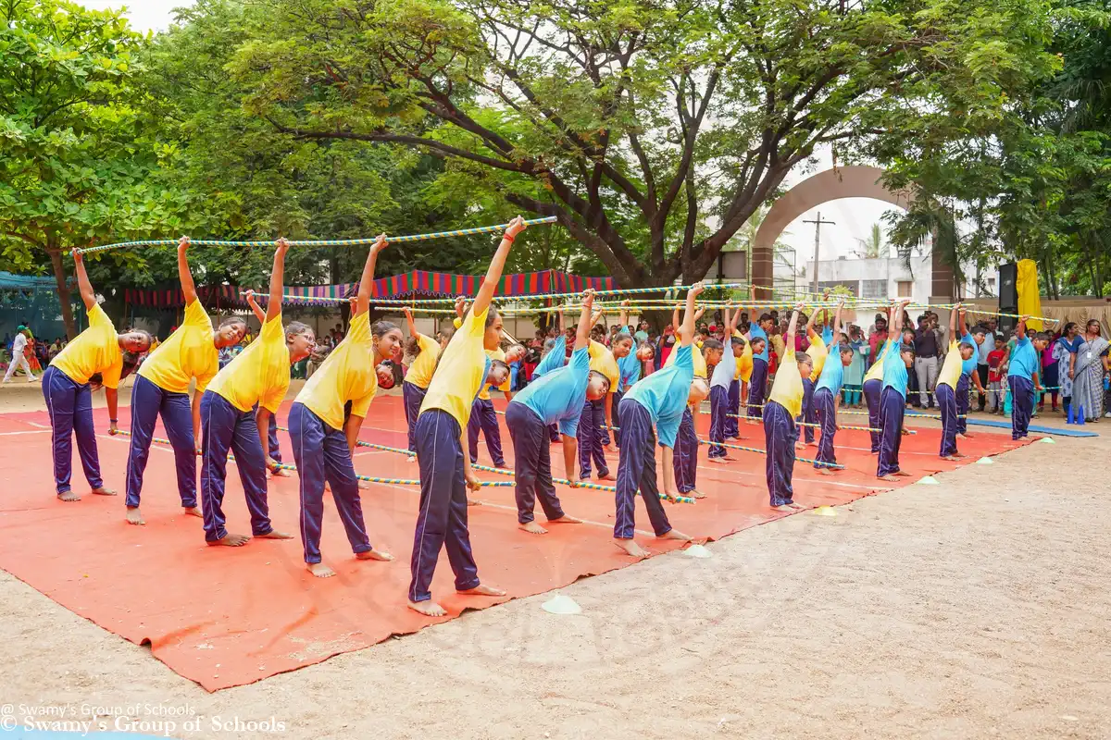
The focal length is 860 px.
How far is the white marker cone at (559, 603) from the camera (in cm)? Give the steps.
Opposite edges: (541, 605), (581, 608)
True size ≈ 22.7 cm
Size in the image = √((581 − 541)² + (608 − 605)²) = 40 px
Distance from the camera = focal length × true size / size in the image = 860 × 22.7 / 40 = 488.1 cm
